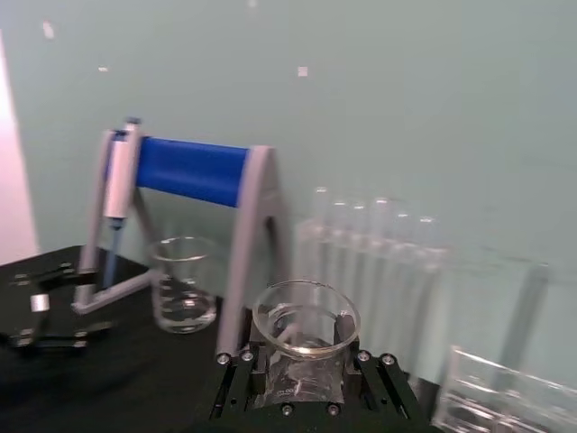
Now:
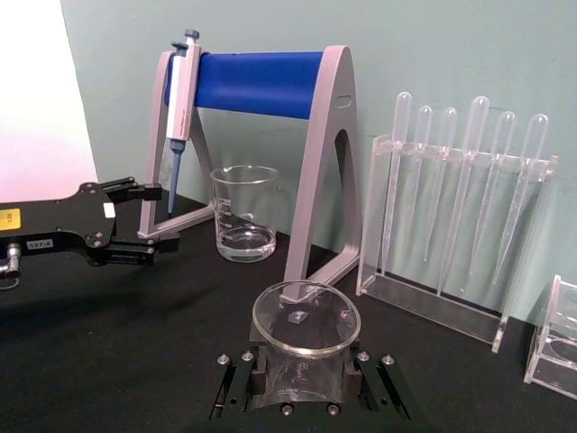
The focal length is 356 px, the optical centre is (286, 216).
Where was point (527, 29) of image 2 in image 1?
[416, 141]
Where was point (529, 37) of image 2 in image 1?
[418, 147]
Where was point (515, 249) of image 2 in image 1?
[423, 319]
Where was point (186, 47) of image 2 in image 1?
[127, 133]
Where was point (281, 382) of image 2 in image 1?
moved
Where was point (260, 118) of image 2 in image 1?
hidden
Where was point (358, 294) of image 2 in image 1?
hidden
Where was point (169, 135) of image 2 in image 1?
[107, 212]
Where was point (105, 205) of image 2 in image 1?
[36, 297]
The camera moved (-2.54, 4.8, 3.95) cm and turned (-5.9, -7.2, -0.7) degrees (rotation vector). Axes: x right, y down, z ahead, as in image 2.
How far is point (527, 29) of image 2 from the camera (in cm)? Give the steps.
Same point in image 1: (416, 141)
Lens distortion: small
With the camera's turn undone = (416, 141) rotated by (5.9, 7.2, 0.7) degrees = (475, 98)
Disparity in y = 98 − 29 = 69 px
Pixels from centre = 98 − 216 = -118 px
Depth = (focal length × move down − pixels from centre × move ahead) ÷ disparity = (356 × 4.8 − (-118) × 3.95) ÷ 69 = (1708.8 − (-466.1)) ÷ 69 = 2174.9 ÷ 69 = 31.5 cm
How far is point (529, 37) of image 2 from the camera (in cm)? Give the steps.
Same point in image 1: (418, 147)
Lens distortion: small
With the camera's turn undone = (418, 147) rotated by (5.9, 7.2, 0.7) degrees = (477, 105)
Disparity in y = 105 − 37 = 68 px
Pixels from centre = 105 − 216 = -111 px
Depth = (focal length × move down − pixels from centre × move ahead) ÷ disparity = (356 × 4.8 − (-111) × 3.95) ÷ 68 = (1708.8 − (-438.45)) ÷ 68 = 2147.25 ÷ 68 = 31.6 cm
